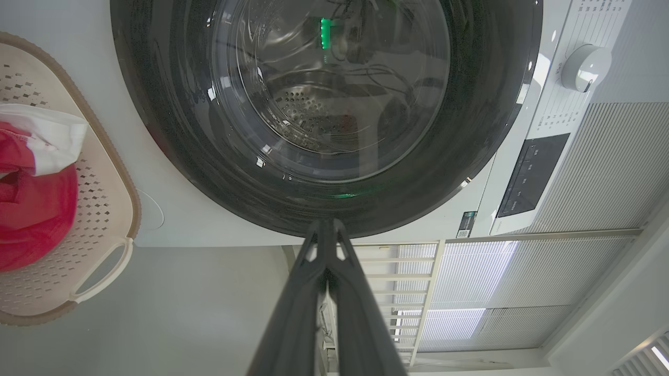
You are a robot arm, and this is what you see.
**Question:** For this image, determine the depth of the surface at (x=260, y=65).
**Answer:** 35.0 cm

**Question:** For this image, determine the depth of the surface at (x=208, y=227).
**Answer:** 46.0 cm

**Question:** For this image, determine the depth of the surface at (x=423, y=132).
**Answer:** 37.5 cm

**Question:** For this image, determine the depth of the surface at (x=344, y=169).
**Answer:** 43.0 cm

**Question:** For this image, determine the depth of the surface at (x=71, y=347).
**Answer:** 41.4 cm

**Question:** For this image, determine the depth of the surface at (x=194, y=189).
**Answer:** 42.7 cm

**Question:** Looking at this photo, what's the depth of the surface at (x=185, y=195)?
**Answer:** 43.3 cm

